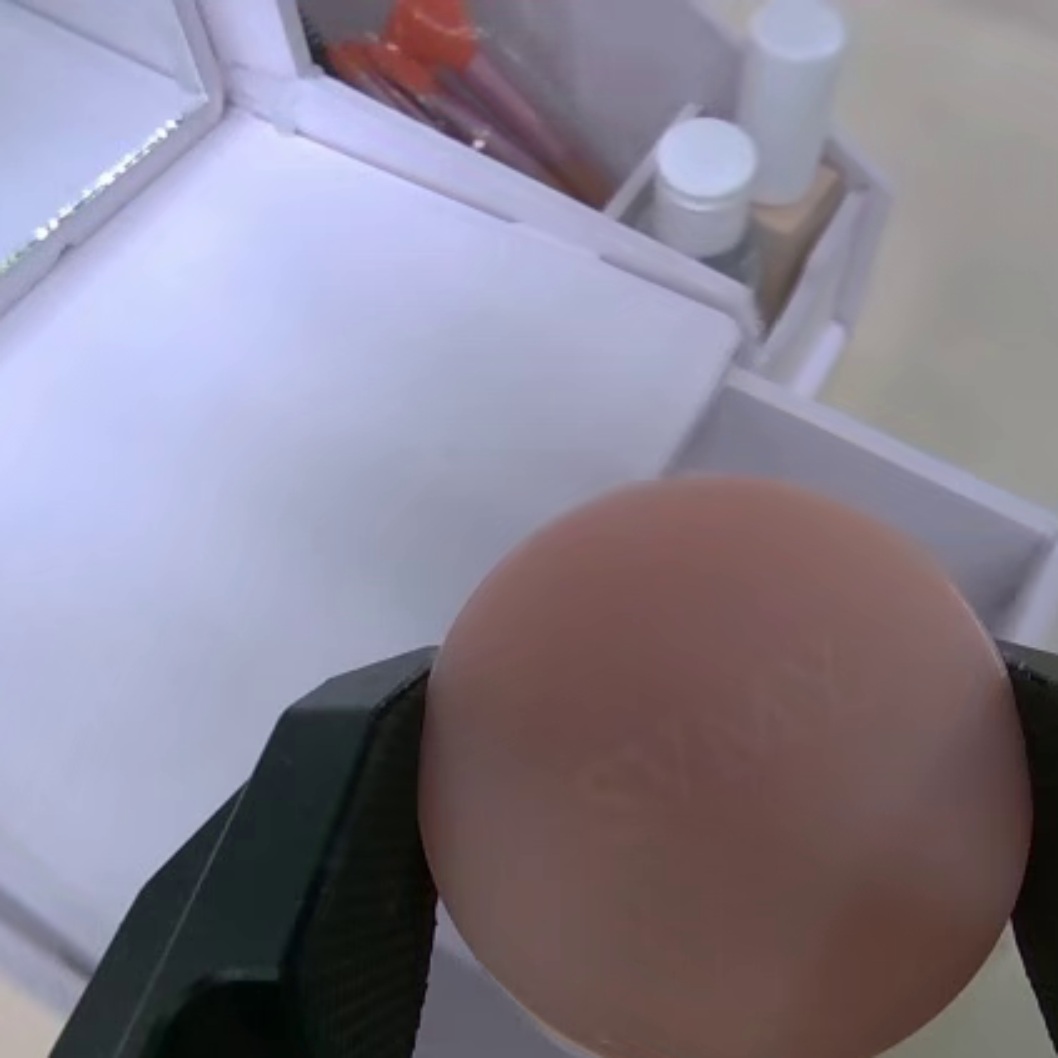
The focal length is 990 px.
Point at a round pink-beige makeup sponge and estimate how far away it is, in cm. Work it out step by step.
Position in the image: (729, 811)
Endpoints: (421, 784), (1026, 784)
Size in pixels = 1026 - 421 = 605 px
Physical size ~ 5.2 cm
Depth = focal length * physical size / size in pixels = 990 * 5.2 / 605 = 8.5 cm
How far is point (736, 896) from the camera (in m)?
0.077
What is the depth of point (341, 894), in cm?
6.3
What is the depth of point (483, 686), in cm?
8.5
